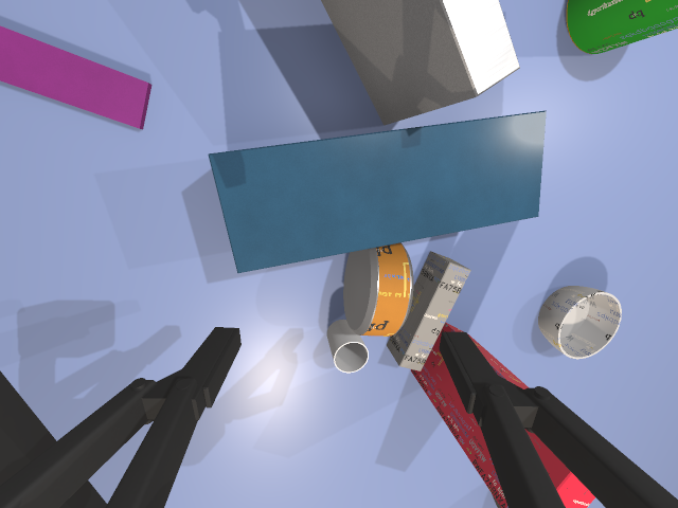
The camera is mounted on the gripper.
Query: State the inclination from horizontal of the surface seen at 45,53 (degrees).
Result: 0
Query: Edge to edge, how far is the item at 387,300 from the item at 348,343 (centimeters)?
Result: 1.2
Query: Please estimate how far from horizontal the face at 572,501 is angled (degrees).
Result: 0
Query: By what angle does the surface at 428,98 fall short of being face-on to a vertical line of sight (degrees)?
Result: 90
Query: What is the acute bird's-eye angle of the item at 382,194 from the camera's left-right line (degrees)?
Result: 8
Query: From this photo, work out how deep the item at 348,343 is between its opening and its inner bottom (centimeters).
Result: 4.2
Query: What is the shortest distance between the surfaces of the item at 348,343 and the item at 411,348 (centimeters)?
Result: 3.8
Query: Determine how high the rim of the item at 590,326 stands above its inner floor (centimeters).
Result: 3.2
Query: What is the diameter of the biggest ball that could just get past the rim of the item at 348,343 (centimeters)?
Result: 3.1
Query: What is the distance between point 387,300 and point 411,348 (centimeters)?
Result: 10.1
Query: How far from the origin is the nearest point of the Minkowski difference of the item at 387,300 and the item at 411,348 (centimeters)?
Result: 3.6
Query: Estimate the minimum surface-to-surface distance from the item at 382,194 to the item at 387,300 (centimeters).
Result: 0.4
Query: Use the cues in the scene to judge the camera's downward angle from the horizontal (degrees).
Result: 70
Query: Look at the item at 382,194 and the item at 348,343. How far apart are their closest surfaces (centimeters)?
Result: 9.8
